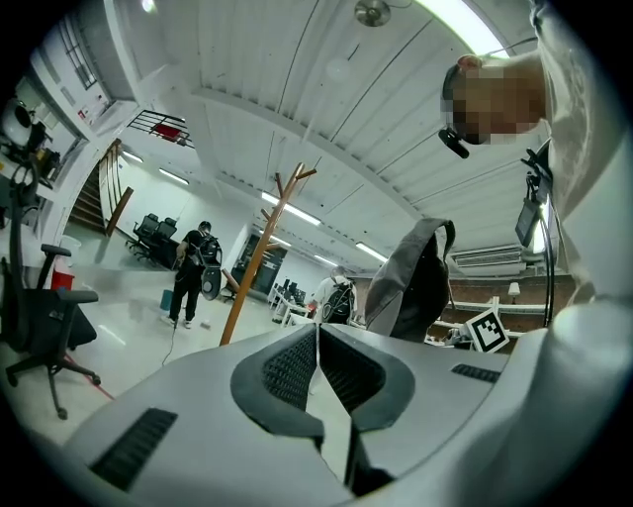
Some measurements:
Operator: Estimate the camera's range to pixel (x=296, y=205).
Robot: 3.35m
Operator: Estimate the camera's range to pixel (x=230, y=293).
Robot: 4.33m
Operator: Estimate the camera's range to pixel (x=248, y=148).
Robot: 2.04m
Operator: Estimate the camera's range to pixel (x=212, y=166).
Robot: 2.59m
